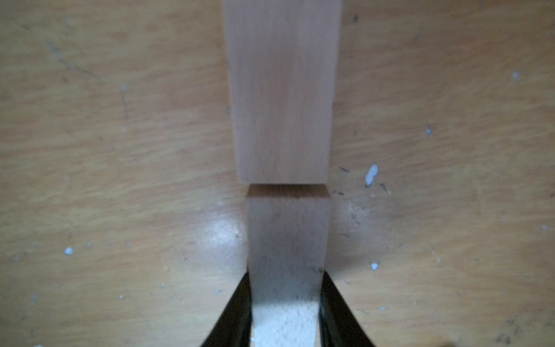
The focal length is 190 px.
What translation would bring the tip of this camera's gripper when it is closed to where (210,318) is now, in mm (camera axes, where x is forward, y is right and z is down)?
(11, -39, 24)

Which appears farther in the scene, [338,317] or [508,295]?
[508,295]

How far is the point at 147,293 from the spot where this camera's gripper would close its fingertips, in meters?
0.069

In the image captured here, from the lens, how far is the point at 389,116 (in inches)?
2.72

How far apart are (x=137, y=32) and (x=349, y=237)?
10.5cm

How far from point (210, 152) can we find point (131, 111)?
3.0 cm

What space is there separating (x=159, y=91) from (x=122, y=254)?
7.4cm

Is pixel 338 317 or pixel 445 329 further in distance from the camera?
pixel 445 329

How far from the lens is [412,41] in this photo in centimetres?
6.1

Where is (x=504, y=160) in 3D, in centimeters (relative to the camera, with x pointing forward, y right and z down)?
(7.5, 8.7, -0.4)

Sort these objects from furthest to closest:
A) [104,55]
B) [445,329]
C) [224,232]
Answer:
[445,329] → [224,232] → [104,55]

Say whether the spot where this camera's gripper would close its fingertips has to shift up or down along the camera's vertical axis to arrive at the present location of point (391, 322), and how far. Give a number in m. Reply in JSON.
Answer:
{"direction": "down", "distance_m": 0.027}

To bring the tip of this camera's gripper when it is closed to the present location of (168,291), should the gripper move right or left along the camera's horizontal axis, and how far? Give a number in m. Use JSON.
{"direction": "left", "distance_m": 0.058}

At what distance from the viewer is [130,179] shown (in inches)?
3.05

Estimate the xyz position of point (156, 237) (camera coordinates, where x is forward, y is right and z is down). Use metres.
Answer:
(0.087, -0.056, 0.028)

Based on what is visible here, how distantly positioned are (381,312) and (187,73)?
0.137 m

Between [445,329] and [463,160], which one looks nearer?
[463,160]

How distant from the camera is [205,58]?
6.3 cm

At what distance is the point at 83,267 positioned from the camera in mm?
93

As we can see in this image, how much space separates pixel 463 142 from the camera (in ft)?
0.238

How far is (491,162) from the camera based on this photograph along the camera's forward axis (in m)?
0.075

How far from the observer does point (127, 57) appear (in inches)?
2.47

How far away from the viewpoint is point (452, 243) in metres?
0.089

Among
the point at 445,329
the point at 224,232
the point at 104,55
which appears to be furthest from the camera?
the point at 445,329

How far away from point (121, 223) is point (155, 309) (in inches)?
2.02

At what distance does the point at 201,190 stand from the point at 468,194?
0.110 meters

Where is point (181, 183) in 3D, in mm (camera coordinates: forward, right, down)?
(78, -40, 4)
